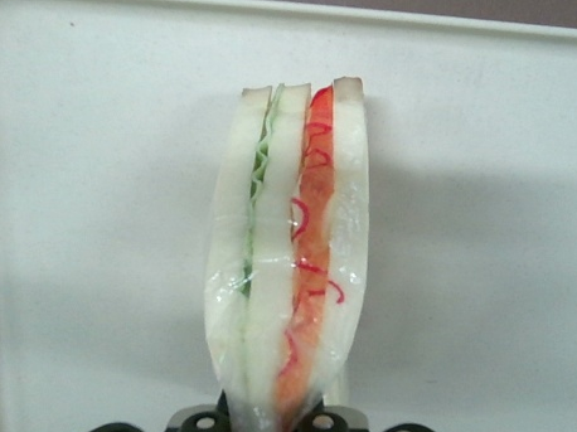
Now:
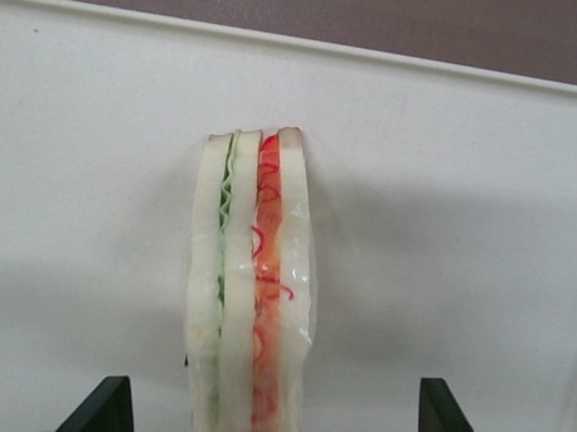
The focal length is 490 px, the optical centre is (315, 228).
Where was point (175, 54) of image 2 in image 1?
[221, 38]
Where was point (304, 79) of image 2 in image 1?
[364, 56]
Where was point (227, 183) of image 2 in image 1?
moved
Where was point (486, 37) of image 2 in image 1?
out of view
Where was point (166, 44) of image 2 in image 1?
[211, 28]
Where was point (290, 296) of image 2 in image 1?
moved
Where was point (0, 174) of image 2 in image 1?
[44, 181]
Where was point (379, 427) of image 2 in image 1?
out of view
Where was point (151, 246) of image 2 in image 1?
[204, 250]
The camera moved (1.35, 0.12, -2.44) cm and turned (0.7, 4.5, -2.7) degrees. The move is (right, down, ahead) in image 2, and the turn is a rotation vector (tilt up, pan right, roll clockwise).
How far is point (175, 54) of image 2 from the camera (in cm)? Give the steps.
In image 1: (221, 38)
Lens distortion: small
With the camera's turn undone = (221, 38) rotated by (-0.7, -4.5, 2.7) degrees = (190, 36)
Disparity in y = 36 − 54 = -18 px
Pixels from centre = 36 − 228 = -192 px
Depth = (focal length × move down − pixels from centre × move ahead) / disparity = (490 × 0.12 − (-192) × (-2.44)) / (-18) = (58.8 − 468.48) / (-18) = -409.68 / (-18) = 22.8 cm
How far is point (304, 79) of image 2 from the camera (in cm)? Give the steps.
In image 1: (364, 56)
Lens distortion: small
With the camera's turn undone = (364, 56) rotated by (-0.7, -4.5, 2.7) degrees = (333, 65)
Disparity in x = 333 − 304 = 29 px
Pixels from centre = 333 − 315 = 18 px
Depth = (focal length × move right − pixels from centre × move ahead) / disparity = (490 × 1.35 − 18 × (-2.44)) / 29 = (661.5 − (-43.92)) / 29 = 705.42 / 29 = 24.3 cm
